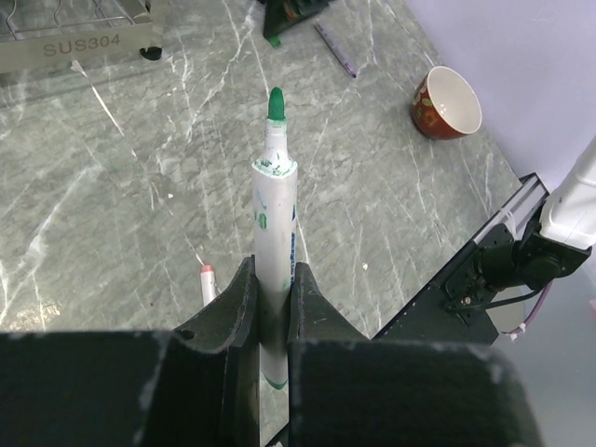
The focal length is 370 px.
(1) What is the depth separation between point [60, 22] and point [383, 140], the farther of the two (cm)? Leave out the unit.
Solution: 16.9
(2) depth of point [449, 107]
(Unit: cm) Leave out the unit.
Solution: 58.6
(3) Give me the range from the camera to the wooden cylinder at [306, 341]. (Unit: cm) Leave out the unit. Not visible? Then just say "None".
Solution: None
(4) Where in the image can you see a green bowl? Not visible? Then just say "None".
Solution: None
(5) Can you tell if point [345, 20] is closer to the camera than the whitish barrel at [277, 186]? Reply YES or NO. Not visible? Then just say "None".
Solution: NO
